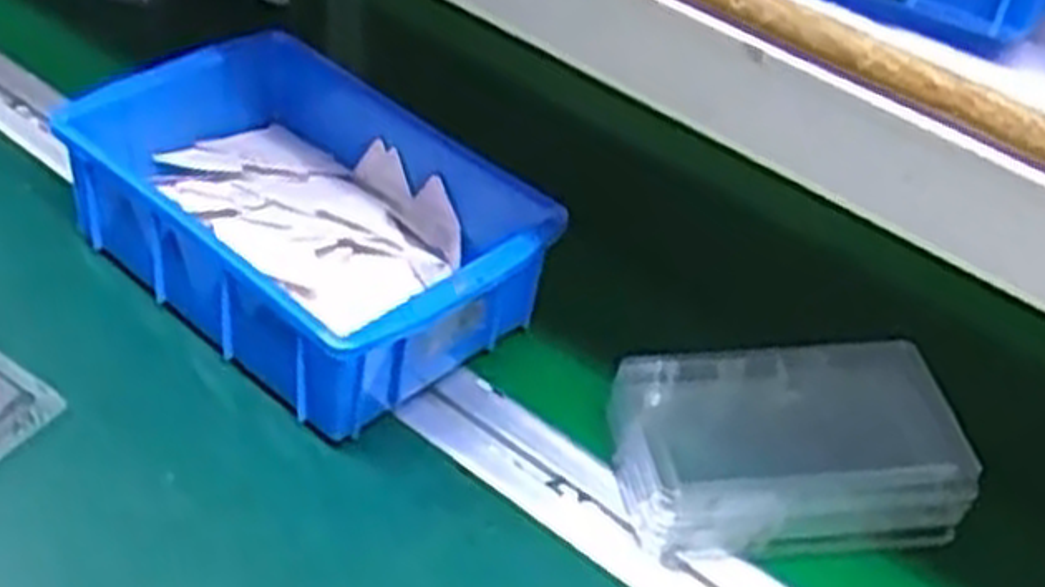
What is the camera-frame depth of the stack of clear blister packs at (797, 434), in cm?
53.5
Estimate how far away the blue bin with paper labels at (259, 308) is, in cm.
59.7
